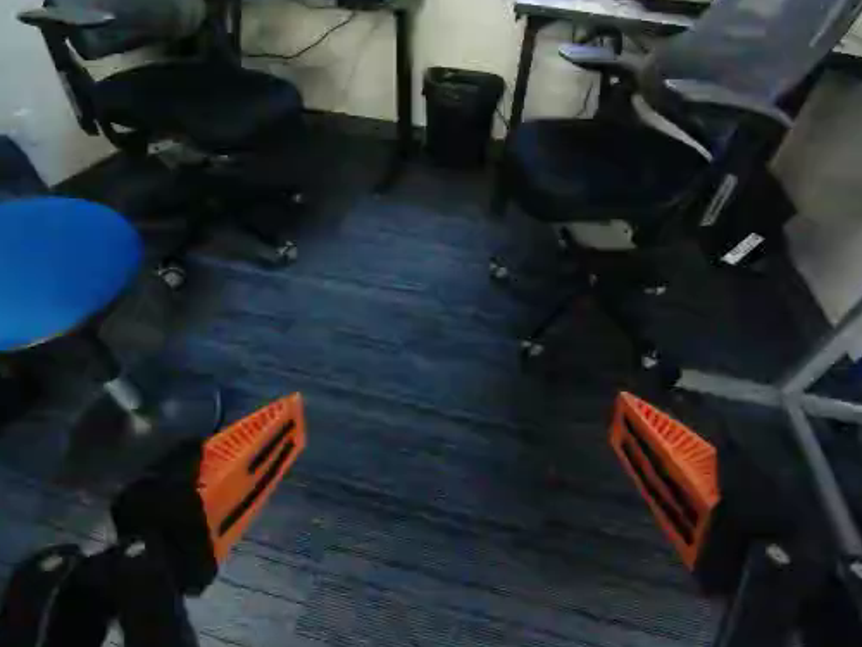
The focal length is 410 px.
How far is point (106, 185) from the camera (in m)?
1.719
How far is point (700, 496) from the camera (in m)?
0.119
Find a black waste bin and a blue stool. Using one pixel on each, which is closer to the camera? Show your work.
Black waste bin: at (462, 97), depth ≈ 186.7 cm
Blue stool: at (26, 273), depth ≈ 58.6 cm
Comparison: 58.6 < 186.7
Closer: blue stool
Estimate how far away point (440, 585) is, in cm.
82.0
